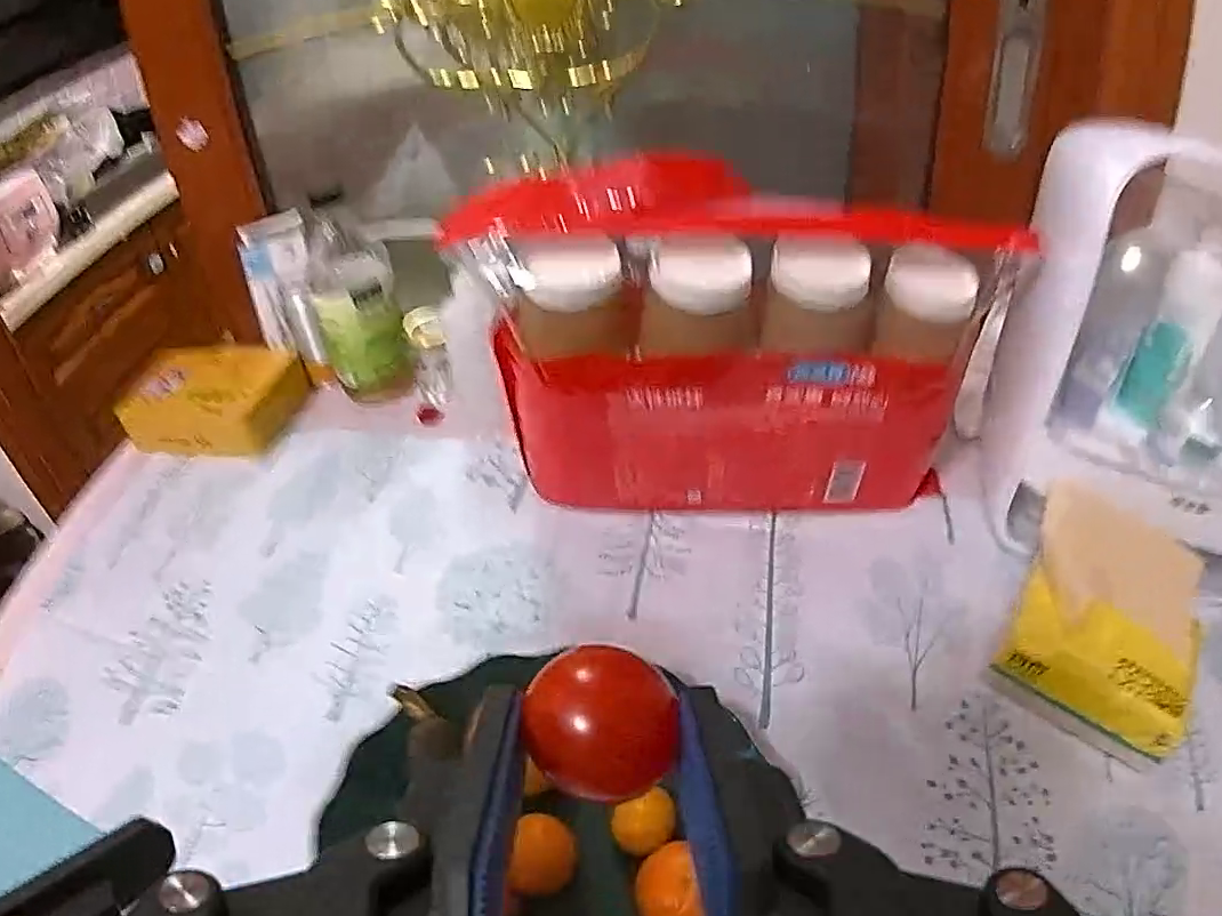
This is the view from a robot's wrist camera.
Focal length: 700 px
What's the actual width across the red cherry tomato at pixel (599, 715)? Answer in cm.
approx. 2.6 cm

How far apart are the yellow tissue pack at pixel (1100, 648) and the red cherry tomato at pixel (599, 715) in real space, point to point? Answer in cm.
approx. 34.7 cm

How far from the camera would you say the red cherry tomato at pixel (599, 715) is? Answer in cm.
approx. 11.2 cm

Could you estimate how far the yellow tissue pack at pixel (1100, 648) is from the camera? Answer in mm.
approx. 313 mm

